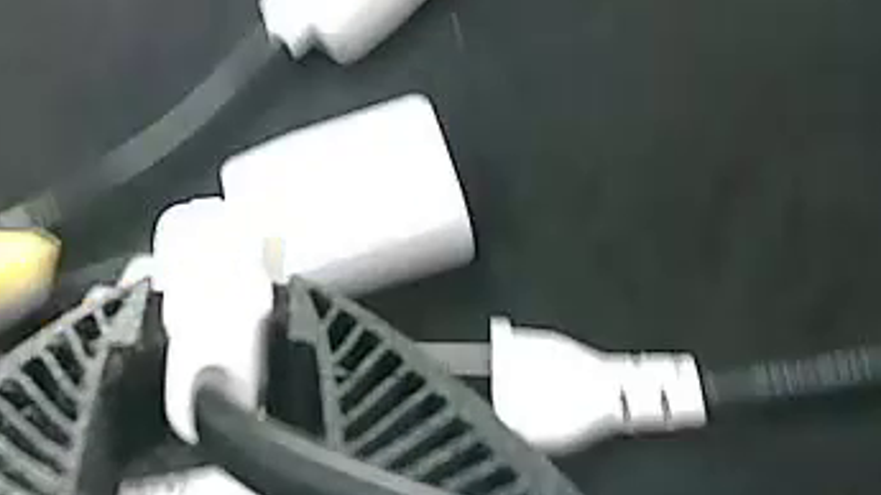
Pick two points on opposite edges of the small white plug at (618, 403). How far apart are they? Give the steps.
Actual span ≈ 3.9 cm
Opposite edges: (490, 378), (703, 421)
Apparent span = √((703 − 490)² + (421 − 378)²) = 217 px
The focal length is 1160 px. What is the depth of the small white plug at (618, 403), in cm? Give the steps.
Distance = focal length × actual span ÷ apparent span = 1160 × 3.9 ÷ 217 = 20.8 cm
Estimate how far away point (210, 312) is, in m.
0.122
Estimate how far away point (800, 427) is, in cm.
20.7
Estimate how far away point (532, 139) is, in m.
0.250
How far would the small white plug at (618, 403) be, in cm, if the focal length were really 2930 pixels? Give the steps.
Distance = focal length × actual span ÷ apparent span = 2930 × 3.9 ÷ 217 = 52.7 cm
